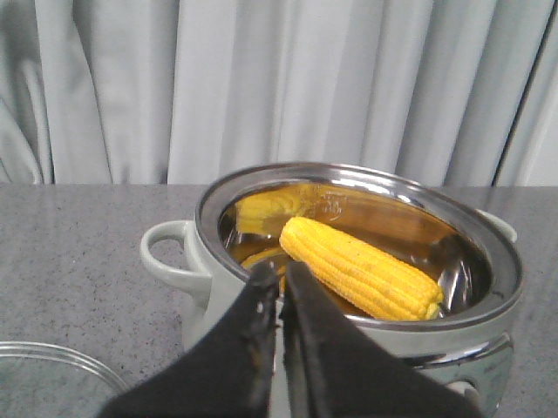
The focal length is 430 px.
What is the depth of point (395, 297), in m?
0.332
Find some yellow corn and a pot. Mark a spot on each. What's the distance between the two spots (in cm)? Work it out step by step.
Yellow corn: pixel (359, 269), depth ≈ 36.2 cm
Pot: pixel (201, 300), depth ≈ 28.1 cm
Gap in the image plane ≈ 11.8 cm
Depth gap = 36.2 - 28.1 = 8.1 cm
Straight-line distance = √(gap in the image plane² + depth gap²) = √(11.8² + 8.1²) = 14.3 cm
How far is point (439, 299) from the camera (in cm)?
32.9
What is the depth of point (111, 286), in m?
0.449
